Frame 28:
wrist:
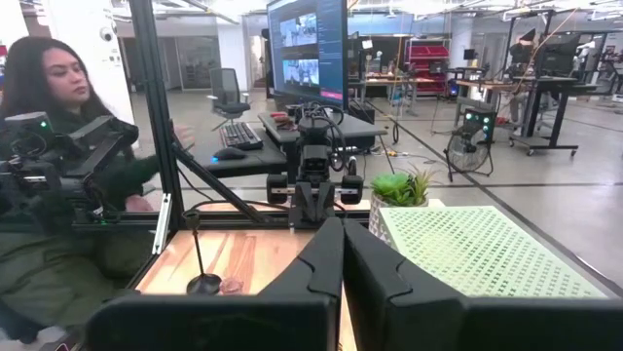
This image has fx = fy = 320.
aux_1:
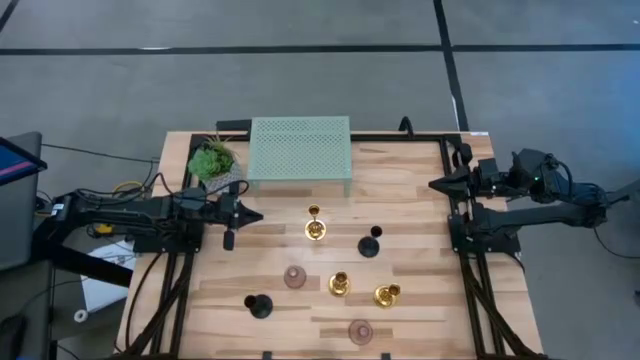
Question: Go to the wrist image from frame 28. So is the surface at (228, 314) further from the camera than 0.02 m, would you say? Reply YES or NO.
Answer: YES

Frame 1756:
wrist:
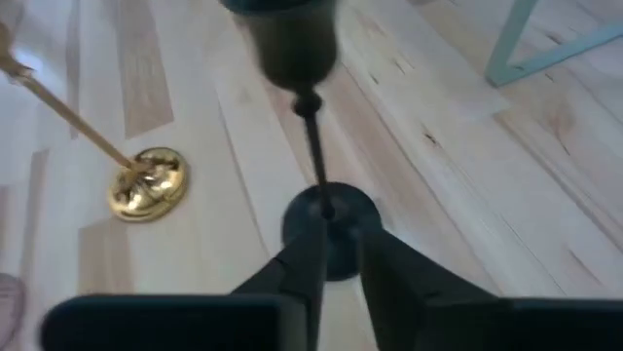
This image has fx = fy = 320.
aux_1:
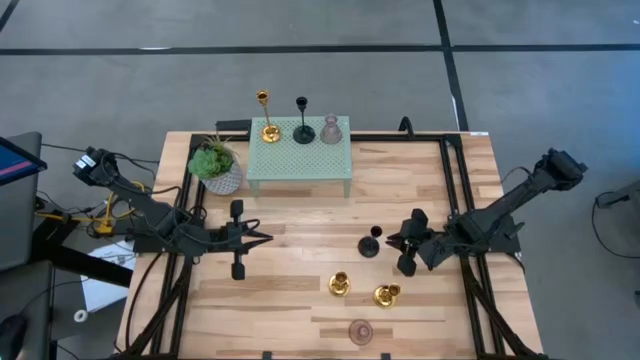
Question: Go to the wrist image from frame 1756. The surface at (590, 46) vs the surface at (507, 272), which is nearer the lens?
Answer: The surface at (507, 272) is in front.

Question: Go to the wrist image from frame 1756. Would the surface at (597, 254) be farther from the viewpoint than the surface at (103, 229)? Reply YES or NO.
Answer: NO

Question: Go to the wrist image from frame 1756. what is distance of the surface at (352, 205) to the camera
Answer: The camera is 0.21 m from the surface at (352, 205).

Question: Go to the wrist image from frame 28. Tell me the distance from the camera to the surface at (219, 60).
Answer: That's 4.87 m.

